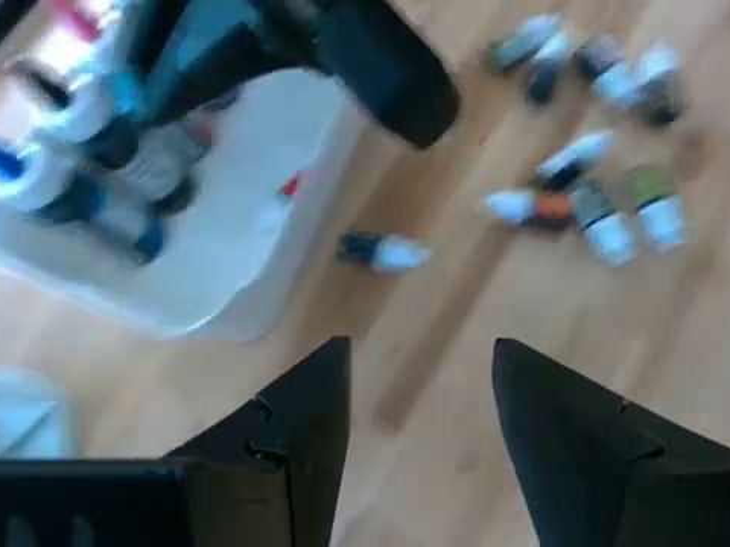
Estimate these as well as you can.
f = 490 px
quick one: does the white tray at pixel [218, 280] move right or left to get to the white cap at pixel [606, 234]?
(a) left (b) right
b
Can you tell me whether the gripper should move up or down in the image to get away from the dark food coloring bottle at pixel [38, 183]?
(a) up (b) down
b
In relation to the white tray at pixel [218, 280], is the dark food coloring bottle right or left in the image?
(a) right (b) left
b
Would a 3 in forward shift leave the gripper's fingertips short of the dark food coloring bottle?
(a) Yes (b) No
a
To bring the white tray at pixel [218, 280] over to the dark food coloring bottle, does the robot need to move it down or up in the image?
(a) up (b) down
a
